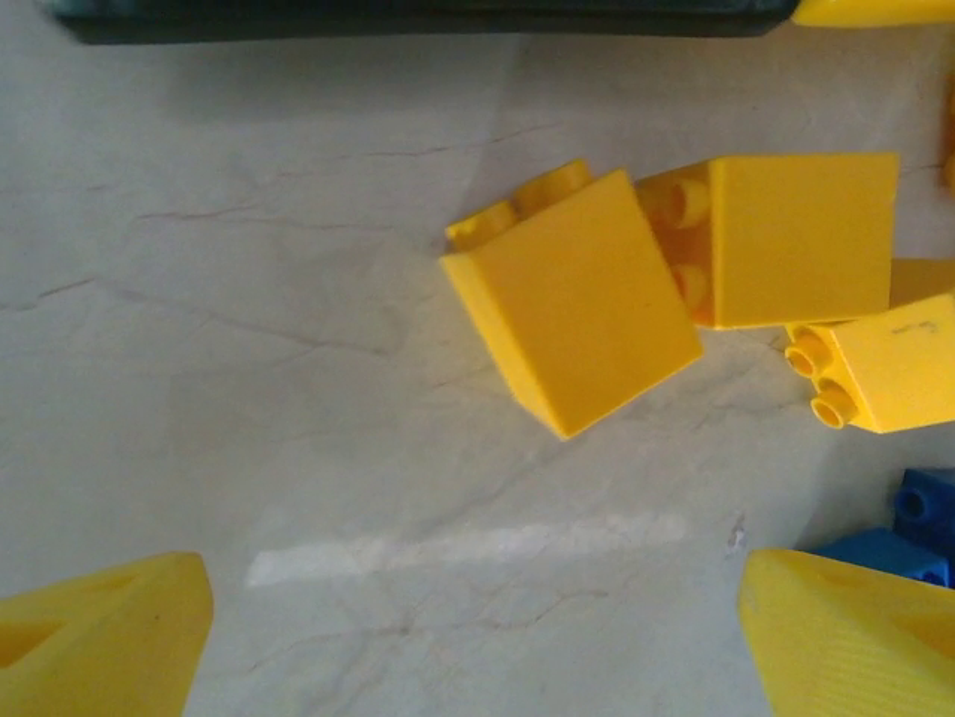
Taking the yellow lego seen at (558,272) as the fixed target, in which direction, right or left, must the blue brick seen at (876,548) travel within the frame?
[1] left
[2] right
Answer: 1
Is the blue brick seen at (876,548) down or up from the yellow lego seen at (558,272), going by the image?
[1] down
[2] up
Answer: 1
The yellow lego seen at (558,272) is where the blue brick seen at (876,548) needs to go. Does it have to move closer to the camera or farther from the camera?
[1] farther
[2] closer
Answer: 2
